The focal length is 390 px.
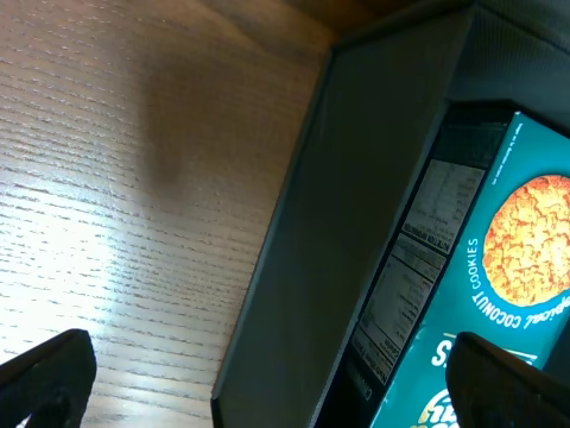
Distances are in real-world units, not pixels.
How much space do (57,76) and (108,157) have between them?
0.04 metres

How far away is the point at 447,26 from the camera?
0.334 ft

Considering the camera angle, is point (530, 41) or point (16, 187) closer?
point (530, 41)

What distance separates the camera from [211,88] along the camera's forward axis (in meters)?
0.16

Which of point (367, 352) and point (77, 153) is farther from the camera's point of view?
point (367, 352)

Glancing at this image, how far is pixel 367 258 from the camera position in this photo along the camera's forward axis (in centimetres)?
10.9

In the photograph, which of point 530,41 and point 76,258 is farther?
point 76,258

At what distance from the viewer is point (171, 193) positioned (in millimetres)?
164

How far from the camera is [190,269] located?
17.6cm

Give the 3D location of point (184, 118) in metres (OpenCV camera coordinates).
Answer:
(-0.042, -0.040, 0.158)

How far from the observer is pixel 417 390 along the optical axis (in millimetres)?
172

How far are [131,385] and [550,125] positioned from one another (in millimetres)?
221

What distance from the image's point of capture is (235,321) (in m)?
0.19

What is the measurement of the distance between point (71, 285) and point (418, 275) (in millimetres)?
151

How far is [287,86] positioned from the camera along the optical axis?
0.544 ft

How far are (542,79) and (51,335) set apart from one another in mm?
213

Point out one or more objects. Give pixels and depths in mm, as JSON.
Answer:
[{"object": "teal cookie box", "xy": [513, 274], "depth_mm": 167}, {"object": "table", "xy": [51, 238], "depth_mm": 156}, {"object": "container", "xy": [361, 203], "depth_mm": 119}]

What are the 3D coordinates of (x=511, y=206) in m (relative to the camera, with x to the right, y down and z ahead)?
(0.091, -0.003, 0.158)
